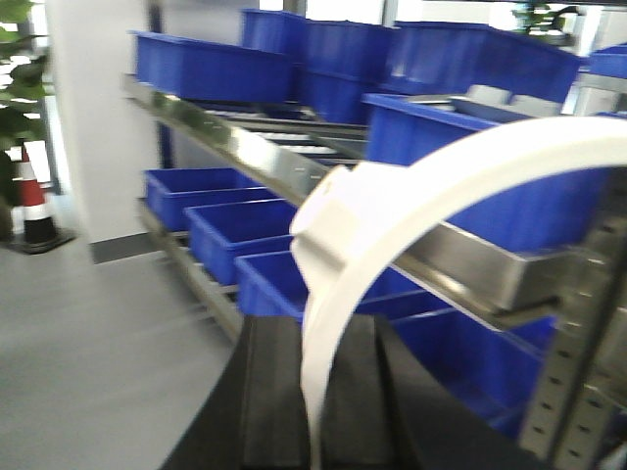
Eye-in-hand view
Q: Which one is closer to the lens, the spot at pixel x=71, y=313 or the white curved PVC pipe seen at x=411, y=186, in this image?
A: white curved PVC pipe seen at x=411, y=186
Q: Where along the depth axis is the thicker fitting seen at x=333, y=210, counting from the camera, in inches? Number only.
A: 3.7
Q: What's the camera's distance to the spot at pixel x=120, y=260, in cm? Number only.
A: 245.5
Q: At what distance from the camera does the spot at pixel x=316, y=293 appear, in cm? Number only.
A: 9.5
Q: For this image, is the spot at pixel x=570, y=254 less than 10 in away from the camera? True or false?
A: false
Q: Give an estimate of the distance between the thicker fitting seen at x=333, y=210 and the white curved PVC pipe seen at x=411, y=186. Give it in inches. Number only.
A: 0.6
